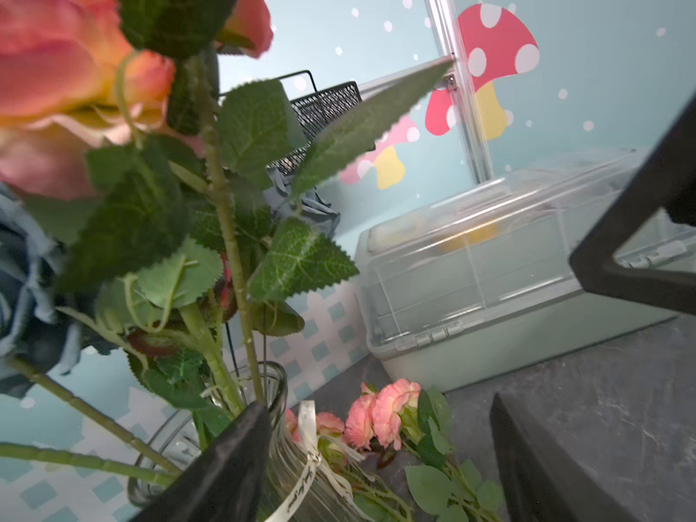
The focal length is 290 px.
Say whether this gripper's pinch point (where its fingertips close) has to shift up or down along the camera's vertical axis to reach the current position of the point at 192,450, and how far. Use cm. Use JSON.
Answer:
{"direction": "down", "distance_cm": 5.7}

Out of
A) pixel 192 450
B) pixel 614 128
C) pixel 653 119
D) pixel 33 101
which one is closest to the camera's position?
pixel 33 101

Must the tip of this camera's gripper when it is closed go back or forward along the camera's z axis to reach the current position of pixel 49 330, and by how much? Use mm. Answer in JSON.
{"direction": "forward", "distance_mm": 50}

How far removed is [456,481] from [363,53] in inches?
25.15

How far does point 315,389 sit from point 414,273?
354 millimetres

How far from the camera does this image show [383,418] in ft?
1.117

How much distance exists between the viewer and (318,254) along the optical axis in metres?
0.103

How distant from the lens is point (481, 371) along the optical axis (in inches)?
14.59

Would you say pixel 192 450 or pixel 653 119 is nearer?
pixel 192 450

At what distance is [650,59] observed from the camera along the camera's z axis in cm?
33.1

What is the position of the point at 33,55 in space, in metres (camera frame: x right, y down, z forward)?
(-0.074, -0.046, 0.077)

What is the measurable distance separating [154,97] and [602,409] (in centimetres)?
44.0

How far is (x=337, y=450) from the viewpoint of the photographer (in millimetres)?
351

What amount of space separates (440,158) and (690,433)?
54.3 centimetres

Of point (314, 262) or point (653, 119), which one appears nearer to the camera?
point (314, 262)

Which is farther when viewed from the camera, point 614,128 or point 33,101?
point 614,128

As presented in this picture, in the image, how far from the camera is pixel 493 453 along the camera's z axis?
31.1 cm

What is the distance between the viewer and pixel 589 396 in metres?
0.312

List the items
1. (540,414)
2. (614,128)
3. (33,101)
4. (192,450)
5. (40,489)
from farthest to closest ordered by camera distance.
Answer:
(40,489) > (614,128) > (540,414) > (192,450) > (33,101)

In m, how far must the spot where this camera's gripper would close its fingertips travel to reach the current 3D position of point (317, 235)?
0.061

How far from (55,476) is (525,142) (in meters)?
0.930

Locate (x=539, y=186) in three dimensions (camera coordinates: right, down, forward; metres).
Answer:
(0.254, -0.092, 0.359)

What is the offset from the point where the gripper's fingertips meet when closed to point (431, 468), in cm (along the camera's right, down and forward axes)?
(7.6, 14.9, 19.7)

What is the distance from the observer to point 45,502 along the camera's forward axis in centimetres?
48.0

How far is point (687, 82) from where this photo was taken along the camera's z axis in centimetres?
30.9

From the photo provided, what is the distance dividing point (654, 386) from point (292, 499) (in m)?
0.384

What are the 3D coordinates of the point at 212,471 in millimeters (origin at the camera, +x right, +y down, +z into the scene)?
(-30, 45, 71)
